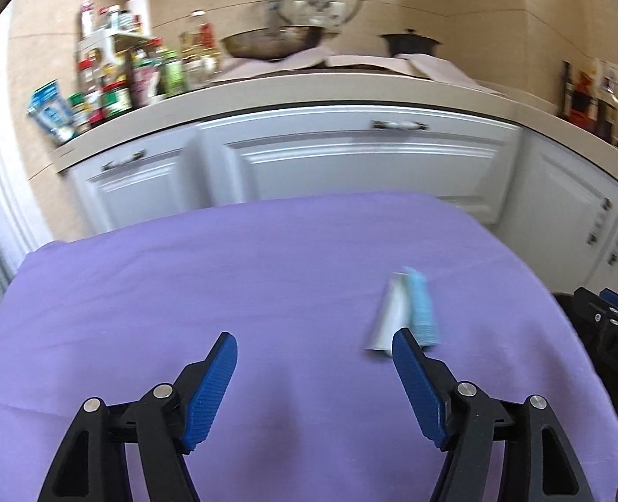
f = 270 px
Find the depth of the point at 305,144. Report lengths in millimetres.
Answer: about 499 mm
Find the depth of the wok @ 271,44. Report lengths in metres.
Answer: about 0.546 m
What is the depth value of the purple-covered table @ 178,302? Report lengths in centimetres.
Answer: about 22.8 cm
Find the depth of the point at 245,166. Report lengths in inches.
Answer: about 20.0 in
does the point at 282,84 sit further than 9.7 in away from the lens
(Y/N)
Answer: Y
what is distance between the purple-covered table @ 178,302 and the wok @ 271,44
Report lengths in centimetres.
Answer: about 67.1 cm
